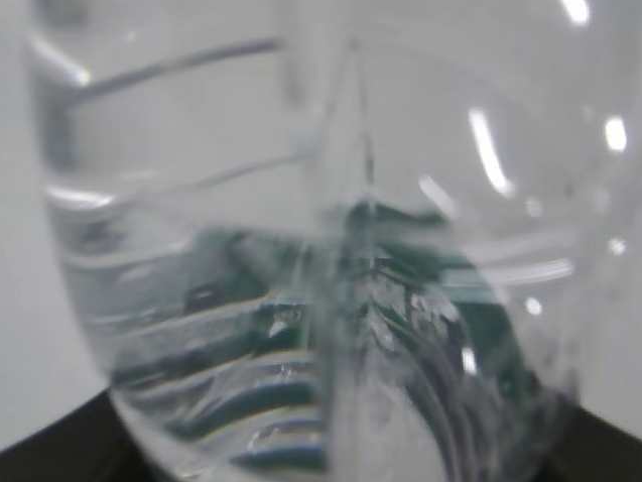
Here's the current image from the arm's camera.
Which one is more distant from the lens: point [23, 239] or point [556, 417]? -> Point [23, 239] is the more distant one.
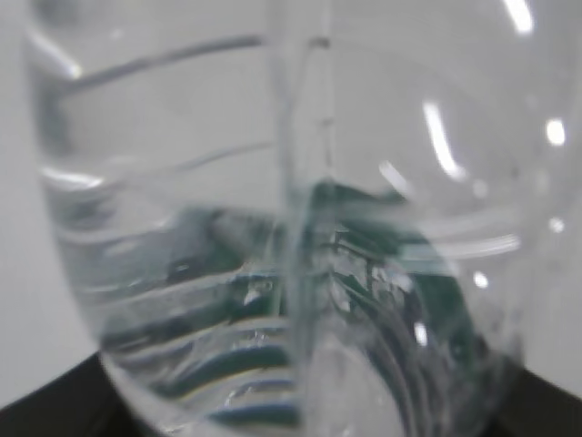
Which one is more distant from the lens: point [65, 308] or point [5, 313]? -> Point [65, 308] is the more distant one.
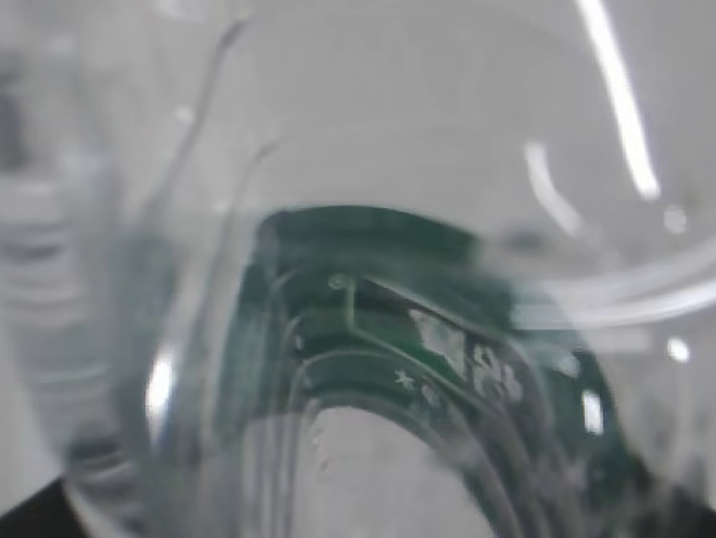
Which one is more distant from the lens: point [108, 53] or point [76, 530]? -> Point [108, 53] is the more distant one.
